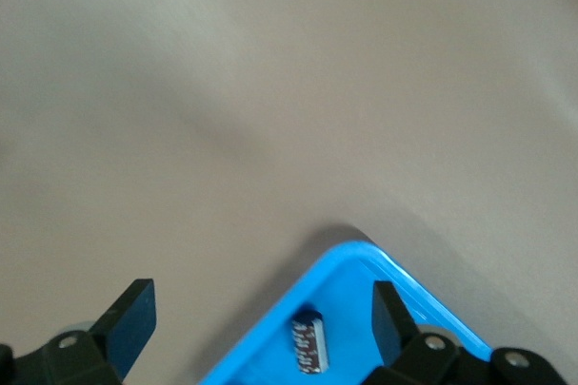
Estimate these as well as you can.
gap between jaw tips and the dark electrolytic capacitor, in cm? Number only. 18.0
